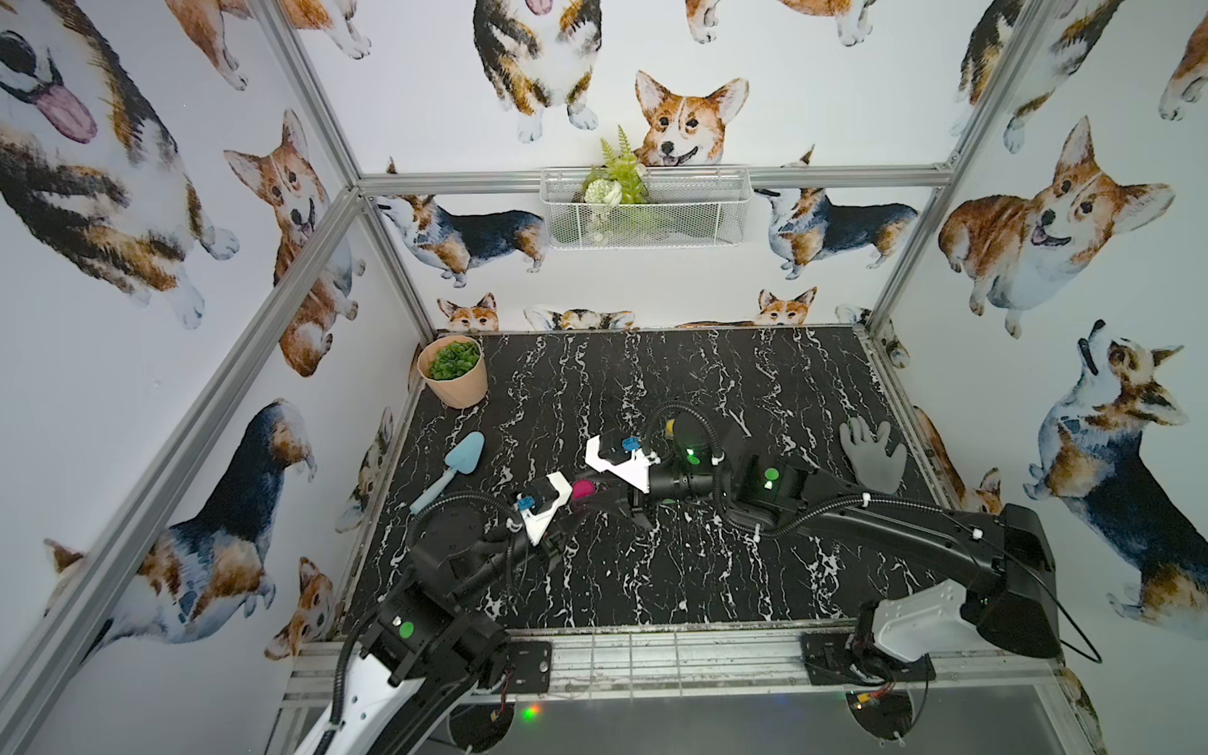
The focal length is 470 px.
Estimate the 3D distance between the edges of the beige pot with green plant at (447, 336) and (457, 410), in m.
0.169
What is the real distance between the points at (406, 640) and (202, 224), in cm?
58.5
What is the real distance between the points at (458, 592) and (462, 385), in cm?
54.0
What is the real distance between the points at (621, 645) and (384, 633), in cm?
42.0
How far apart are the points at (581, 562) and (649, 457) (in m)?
0.418
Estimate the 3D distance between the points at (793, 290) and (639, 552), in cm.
75.0
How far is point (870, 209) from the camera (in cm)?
102.0
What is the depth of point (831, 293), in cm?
120.4
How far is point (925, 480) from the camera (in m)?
0.974
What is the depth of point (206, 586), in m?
0.598
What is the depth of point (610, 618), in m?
0.803
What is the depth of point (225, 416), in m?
0.595
